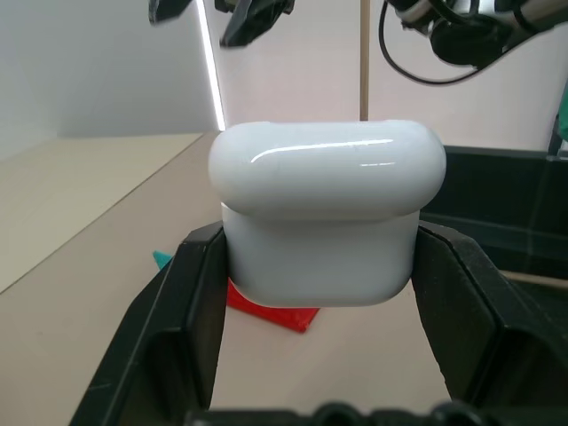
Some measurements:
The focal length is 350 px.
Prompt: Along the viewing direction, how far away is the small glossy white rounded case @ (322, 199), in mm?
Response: Its depth is about 74 mm.

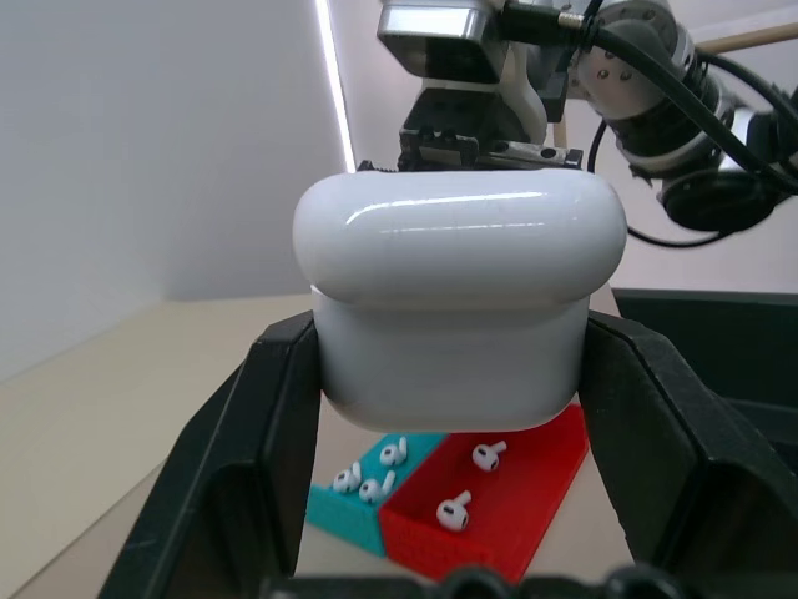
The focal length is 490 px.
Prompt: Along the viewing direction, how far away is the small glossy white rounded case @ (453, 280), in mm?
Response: Its depth is about 74 mm.

